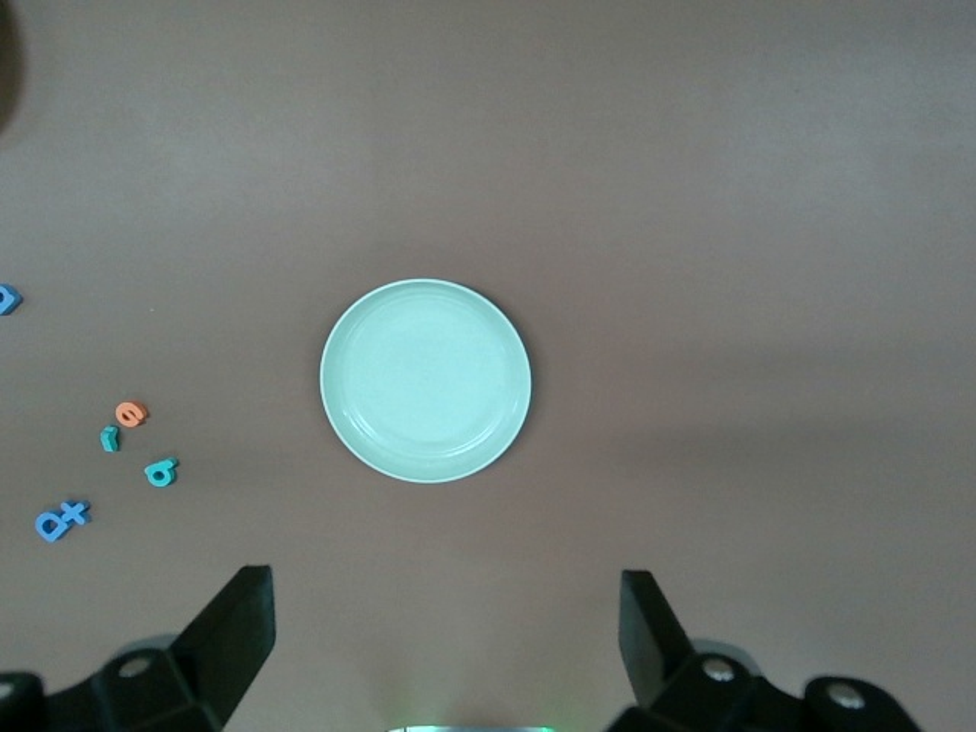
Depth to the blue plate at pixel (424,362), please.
I'd estimate 572 millimeters.
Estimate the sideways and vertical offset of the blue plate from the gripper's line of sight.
The move is 50 millimeters left and 18 millimeters up.
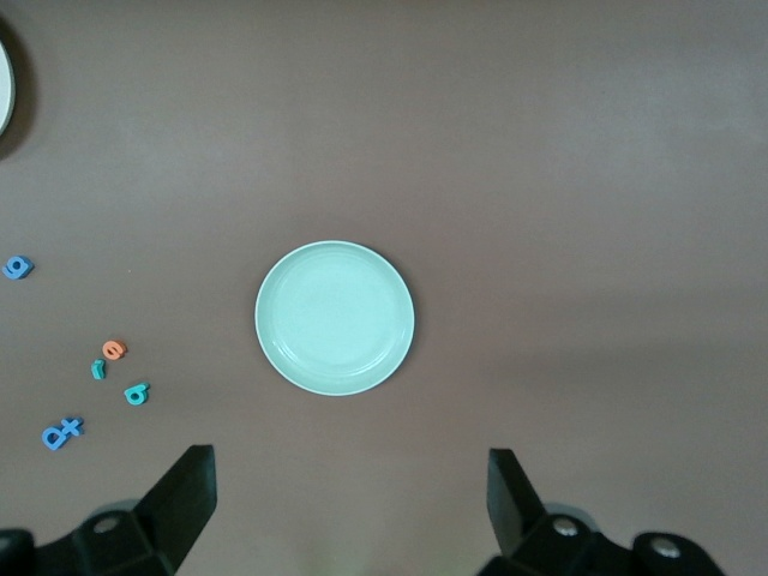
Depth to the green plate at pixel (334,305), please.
I'd estimate 596 millimeters.
